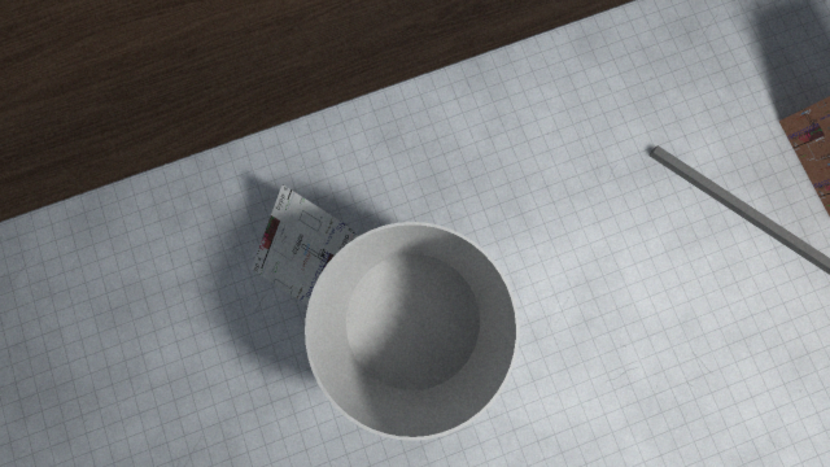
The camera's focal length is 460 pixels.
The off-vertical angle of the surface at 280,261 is 54°.
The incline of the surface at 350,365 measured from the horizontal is 82°.
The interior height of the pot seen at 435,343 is 4 inches.
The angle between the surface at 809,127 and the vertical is 0°.
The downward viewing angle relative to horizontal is 82°.
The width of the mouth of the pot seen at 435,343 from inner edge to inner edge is 5 inches.
